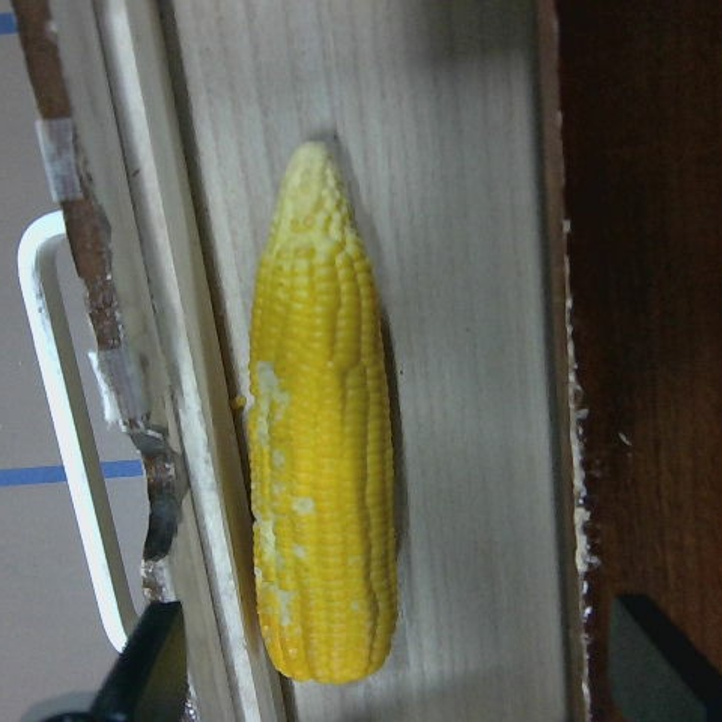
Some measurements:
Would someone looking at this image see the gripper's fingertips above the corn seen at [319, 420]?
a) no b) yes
a)
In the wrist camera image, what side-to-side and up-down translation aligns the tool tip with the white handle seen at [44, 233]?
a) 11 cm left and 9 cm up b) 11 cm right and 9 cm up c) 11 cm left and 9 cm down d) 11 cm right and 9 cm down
a)
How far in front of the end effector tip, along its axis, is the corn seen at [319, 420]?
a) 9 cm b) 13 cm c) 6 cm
c)
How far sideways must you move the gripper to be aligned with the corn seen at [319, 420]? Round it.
2 cm left.
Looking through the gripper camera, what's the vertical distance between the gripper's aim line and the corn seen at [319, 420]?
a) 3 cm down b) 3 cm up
b)
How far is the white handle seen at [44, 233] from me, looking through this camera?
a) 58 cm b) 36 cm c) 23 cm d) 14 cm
c)
